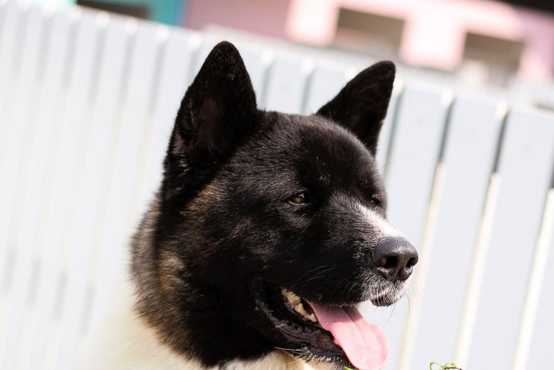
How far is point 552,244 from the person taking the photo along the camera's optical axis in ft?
9.17

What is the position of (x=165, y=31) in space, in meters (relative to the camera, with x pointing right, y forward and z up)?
(-0.43, 3.73, 0.59)

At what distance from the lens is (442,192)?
117 inches

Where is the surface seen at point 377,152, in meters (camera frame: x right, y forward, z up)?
(0.31, 2.98, 0.10)

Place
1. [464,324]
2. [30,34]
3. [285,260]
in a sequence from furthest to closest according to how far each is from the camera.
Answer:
[30,34] → [464,324] → [285,260]

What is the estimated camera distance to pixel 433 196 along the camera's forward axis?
3.04 metres

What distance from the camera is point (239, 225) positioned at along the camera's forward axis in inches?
98.0

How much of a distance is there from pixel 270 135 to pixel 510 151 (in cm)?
76

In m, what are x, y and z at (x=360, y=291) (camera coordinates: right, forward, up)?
(0.21, 2.37, -0.27)

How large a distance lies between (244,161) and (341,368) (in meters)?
0.61

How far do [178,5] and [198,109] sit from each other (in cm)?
1415

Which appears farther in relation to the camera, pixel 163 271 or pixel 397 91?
pixel 397 91

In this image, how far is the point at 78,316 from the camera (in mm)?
3925

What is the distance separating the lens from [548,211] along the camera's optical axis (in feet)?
9.23

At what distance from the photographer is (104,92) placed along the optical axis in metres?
3.94

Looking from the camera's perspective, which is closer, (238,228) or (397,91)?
(238,228)

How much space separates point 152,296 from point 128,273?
0.80 feet

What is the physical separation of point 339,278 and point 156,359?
51 centimetres

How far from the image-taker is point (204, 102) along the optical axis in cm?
253

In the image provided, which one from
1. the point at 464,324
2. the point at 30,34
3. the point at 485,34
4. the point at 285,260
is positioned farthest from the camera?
the point at 485,34

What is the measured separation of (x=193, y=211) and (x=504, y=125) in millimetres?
987

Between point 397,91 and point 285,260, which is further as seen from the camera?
point 397,91

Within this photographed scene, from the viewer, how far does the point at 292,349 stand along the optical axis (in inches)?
93.6
